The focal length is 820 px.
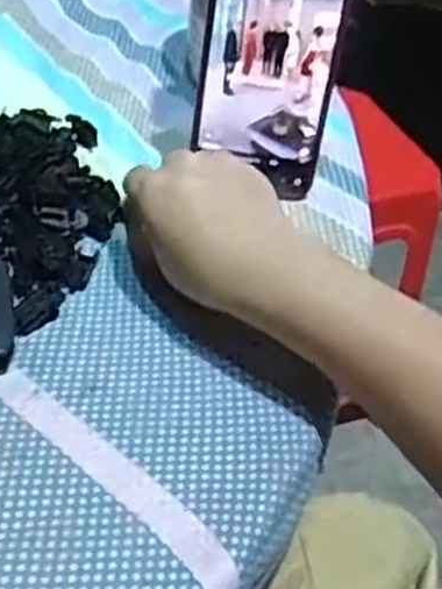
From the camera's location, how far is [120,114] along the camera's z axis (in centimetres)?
56.8

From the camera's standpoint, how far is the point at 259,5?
1.557 feet

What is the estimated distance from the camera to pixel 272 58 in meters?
0.488

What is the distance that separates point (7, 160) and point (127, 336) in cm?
13.9

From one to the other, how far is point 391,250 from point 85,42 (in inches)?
26.93

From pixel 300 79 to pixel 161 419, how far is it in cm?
22.6

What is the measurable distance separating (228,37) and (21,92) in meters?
0.167

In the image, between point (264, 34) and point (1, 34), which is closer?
point (264, 34)

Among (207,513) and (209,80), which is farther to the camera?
(209,80)

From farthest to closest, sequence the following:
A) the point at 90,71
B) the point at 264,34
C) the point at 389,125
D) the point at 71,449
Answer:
the point at 389,125 > the point at 90,71 > the point at 264,34 > the point at 71,449

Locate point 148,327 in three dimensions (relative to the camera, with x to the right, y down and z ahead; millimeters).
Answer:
(-38, 17, 424)

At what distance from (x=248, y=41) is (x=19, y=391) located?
0.241 m

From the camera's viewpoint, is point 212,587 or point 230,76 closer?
point 212,587

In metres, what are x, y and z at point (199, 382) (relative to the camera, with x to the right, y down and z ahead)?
(-0.010, 0.043, 0.398)

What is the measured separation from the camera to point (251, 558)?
1.114 ft

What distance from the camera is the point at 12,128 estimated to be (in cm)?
49.3

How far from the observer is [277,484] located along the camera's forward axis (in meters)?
0.362

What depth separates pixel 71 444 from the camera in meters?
0.363

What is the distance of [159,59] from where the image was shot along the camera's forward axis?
0.641 meters

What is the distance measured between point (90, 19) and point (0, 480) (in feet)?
1.466

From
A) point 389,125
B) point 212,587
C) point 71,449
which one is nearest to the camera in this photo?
point 212,587

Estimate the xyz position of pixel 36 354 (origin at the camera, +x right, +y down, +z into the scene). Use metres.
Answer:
(-0.091, 0.029, 0.401)

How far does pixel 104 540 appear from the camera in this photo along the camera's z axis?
0.330m
